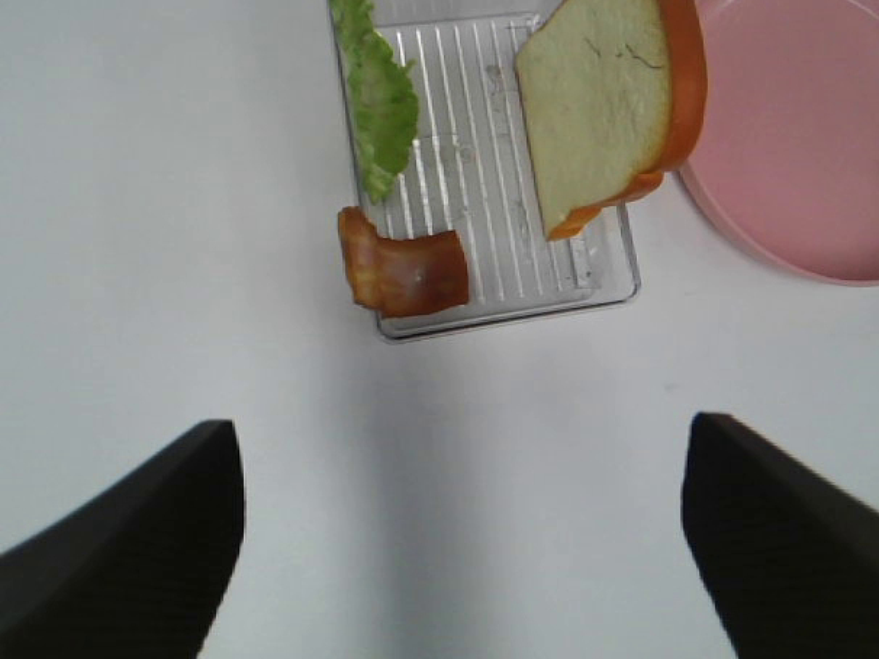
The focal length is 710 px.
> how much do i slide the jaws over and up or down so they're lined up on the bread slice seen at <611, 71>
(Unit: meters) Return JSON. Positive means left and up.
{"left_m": -0.070, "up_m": 0.045}
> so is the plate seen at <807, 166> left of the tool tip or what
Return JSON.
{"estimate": false}
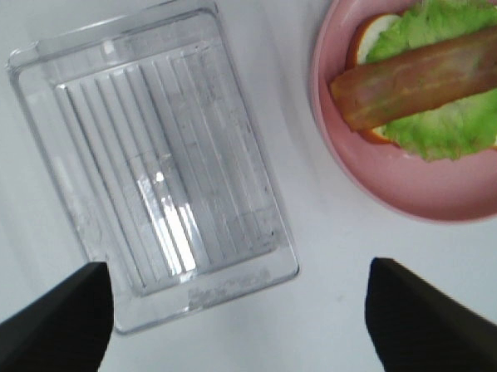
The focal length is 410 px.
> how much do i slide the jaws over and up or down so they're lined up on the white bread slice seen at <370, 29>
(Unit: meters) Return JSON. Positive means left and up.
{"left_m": -0.096, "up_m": 0.069}
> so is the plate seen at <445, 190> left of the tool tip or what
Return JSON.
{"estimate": false}
